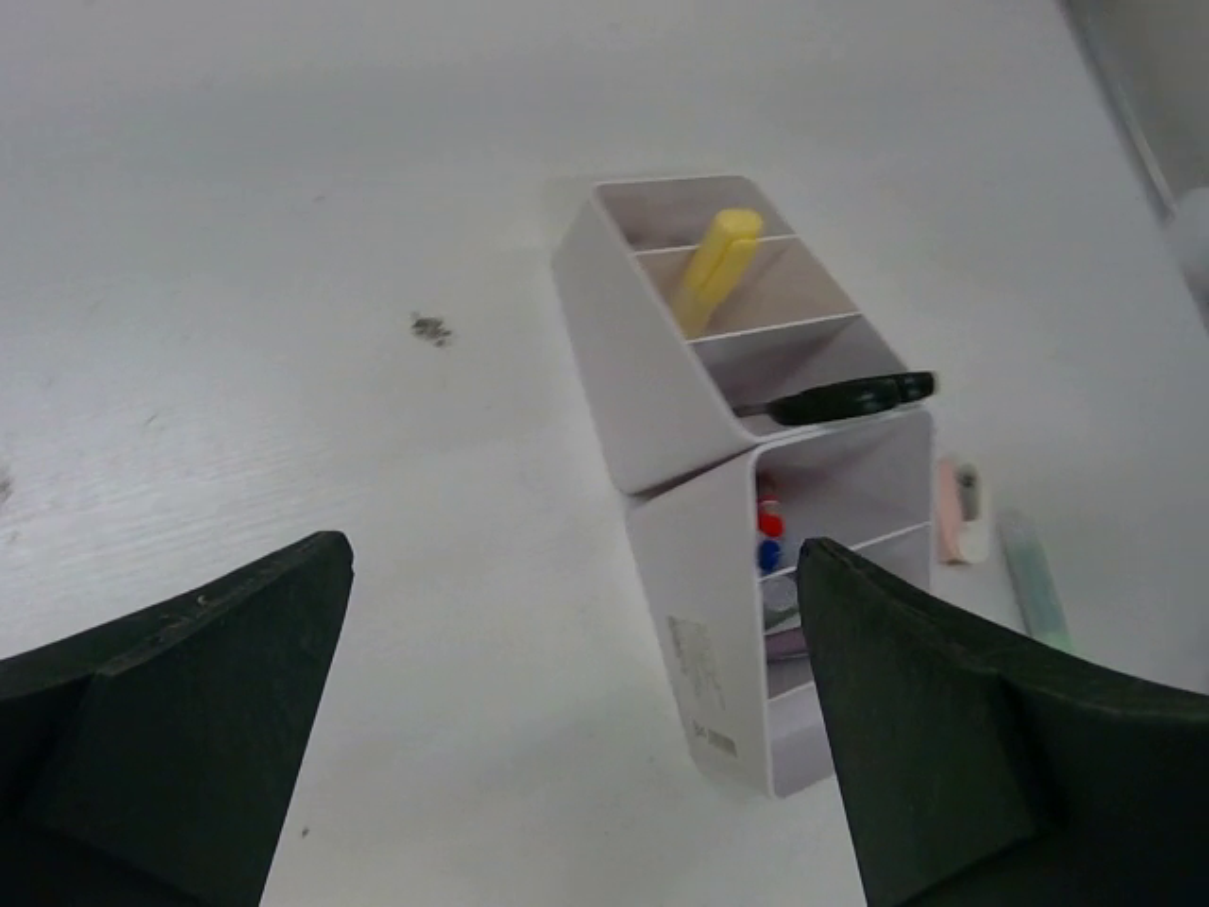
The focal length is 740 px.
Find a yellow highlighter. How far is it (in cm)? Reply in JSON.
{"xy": [720, 263], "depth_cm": 32.4}
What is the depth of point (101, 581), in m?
0.31
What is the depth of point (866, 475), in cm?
34.7
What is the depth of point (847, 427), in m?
0.29
